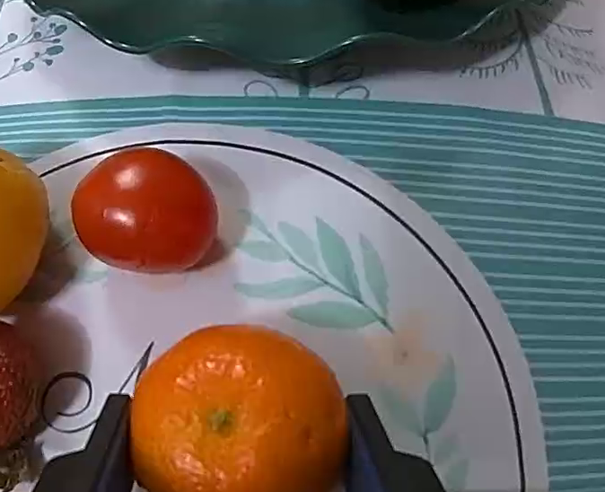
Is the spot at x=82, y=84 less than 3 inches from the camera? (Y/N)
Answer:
N
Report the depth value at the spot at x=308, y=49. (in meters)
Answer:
about 0.147 meters
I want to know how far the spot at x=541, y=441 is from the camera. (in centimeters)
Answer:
about 12.5 centimeters
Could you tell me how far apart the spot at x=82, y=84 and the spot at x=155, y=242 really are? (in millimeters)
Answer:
about 83 millimeters
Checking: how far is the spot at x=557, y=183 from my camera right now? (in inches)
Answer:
about 6.0 inches
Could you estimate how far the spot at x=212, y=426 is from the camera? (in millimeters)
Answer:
about 96 millimeters
